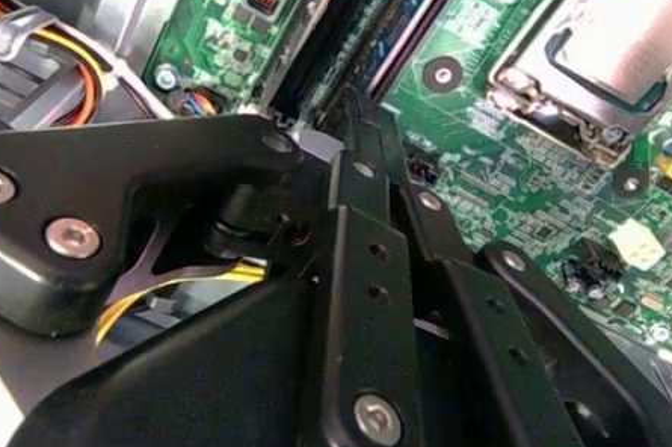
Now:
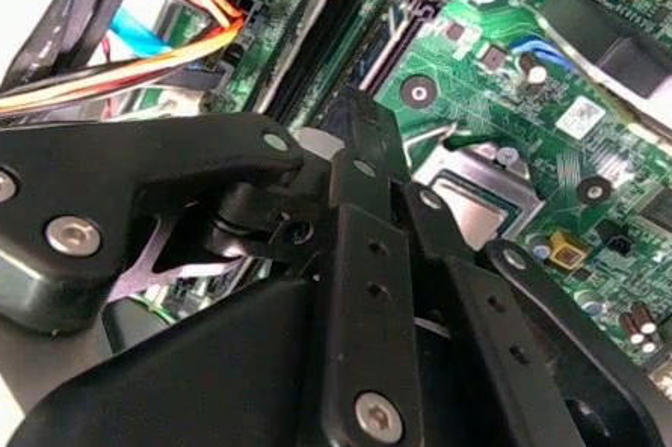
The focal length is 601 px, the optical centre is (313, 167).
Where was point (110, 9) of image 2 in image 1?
out of view
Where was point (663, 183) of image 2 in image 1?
out of view
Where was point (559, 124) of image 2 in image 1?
out of view
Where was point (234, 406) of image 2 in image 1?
on the gripper
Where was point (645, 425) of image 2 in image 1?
on the gripper
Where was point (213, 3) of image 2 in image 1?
out of view
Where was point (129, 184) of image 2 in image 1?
on the gripper
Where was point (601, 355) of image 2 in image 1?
on the gripper
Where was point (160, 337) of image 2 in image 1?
on the gripper
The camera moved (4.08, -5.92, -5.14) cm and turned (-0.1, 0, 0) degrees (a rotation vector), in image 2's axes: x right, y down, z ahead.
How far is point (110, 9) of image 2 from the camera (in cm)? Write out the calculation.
Match in image 1: out of view, so can't triangulate
Depth by eye ≈ 14.5 cm
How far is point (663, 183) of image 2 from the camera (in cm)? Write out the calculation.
Match in image 1: out of view, so can't triangulate
Depth by eye ≈ 21.0 cm
